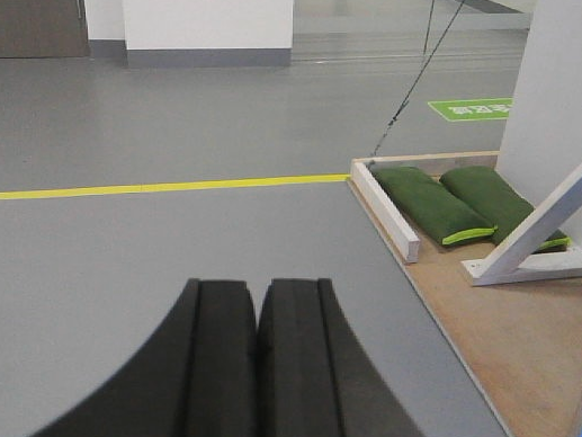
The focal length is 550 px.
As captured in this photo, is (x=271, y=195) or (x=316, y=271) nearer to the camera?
(x=316, y=271)

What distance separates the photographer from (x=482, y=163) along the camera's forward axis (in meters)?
2.072

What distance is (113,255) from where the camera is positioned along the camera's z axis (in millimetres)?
1616

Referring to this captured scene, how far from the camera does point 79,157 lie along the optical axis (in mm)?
2150

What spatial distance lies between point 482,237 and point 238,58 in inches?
78.14

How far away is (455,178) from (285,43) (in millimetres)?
1661

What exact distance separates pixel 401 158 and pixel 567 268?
2.202 feet

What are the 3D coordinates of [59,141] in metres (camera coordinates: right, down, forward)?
(-0.967, -0.321, 2.267)

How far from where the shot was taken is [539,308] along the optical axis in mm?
1478

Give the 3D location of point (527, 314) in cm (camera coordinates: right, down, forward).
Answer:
(58.8, 23.7, 145.5)

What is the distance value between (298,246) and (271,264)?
12.4 cm

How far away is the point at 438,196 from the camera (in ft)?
5.800

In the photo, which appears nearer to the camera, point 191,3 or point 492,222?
point 492,222

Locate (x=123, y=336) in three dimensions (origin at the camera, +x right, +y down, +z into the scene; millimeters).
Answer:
(-403, 282, 1346)

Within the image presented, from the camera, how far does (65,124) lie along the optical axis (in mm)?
2421

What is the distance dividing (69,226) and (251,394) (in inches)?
69.88

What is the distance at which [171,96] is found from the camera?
2.753m

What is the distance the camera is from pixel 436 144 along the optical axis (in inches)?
94.35

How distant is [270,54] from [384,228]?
1820 millimetres

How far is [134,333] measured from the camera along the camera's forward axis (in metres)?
1.355

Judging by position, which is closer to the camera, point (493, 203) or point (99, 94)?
point (493, 203)

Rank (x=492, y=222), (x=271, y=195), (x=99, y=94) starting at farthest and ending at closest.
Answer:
(x=99, y=94)
(x=271, y=195)
(x=492, y=222)

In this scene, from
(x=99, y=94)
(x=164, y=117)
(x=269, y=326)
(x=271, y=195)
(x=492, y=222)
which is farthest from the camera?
(x=99, y=94)
